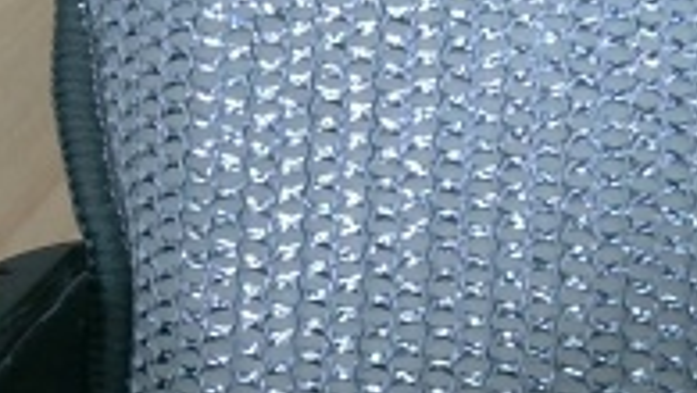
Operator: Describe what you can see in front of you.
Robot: A silvery blue-grey mesh or knitted material with shiny flecks fills most of the view. It has a dark ribbed edge running down its left side. Beyond that edge there is a light tan surface at the upper left and a black object at the lower left.
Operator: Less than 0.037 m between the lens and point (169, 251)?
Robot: No.
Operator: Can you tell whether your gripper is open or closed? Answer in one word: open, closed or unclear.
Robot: Unclear
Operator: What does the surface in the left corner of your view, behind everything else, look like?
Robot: Light tan, possibly wood
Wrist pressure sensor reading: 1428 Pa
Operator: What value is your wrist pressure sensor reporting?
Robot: My wrist pressure sensor is reporting 1428 Pa.
